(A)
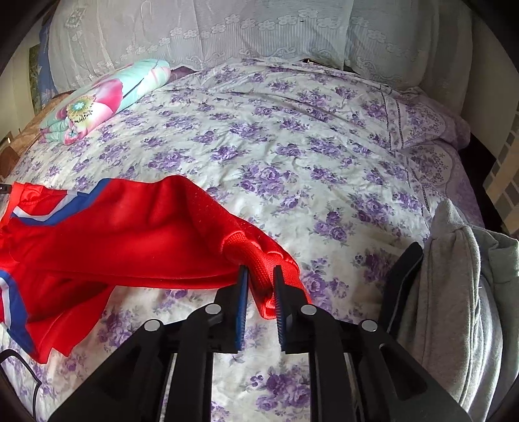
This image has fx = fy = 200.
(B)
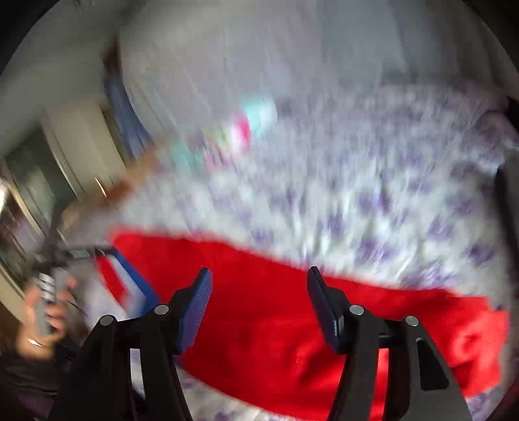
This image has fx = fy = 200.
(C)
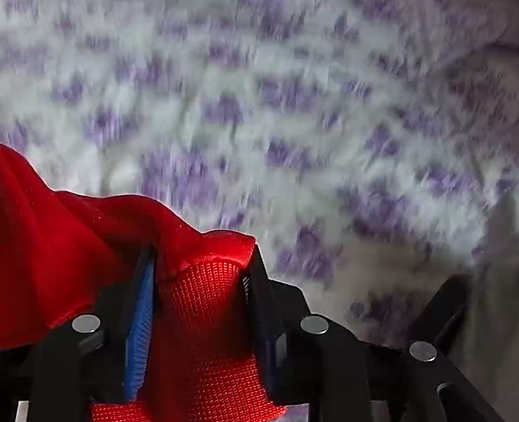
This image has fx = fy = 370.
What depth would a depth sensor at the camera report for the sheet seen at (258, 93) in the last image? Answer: 13.5 inches
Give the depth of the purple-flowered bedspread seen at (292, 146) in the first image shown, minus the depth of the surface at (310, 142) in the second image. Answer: -7.9 inches
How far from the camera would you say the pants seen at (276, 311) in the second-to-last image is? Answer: 7.4 inches
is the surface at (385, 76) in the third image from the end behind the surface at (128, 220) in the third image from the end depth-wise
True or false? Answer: True
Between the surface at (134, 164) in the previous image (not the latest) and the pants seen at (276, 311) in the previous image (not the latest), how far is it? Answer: 38.6 inches
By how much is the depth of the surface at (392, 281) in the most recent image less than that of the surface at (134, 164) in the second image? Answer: 23.0 inches
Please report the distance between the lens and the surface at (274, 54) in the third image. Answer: 15.1 inches
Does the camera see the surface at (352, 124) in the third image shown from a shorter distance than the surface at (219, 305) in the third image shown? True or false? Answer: False
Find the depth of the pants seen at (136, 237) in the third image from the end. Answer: 6.7 inches
